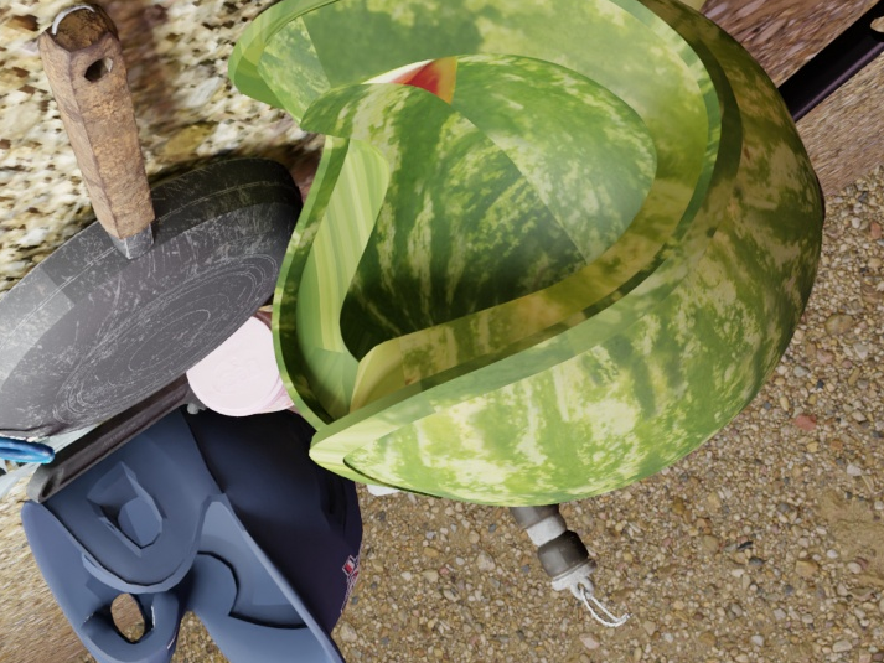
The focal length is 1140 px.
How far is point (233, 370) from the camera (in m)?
0.698
